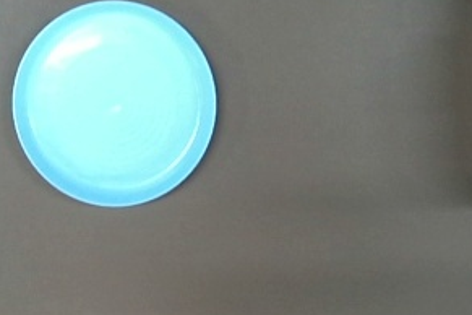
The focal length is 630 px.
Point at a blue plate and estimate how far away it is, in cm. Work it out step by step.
Pixel: (112, 86)
Edge pixels: (114, 0), (114, 205)
Size in the image = 205 - 0 = 205 px
Actual size ≈ 18.6 cm
Depth = focal length × actual size / size in the image = 630 × 18.6 / 205 = 57.2 cm
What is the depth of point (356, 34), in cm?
58.2
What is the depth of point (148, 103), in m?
0.59
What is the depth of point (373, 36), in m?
0.58
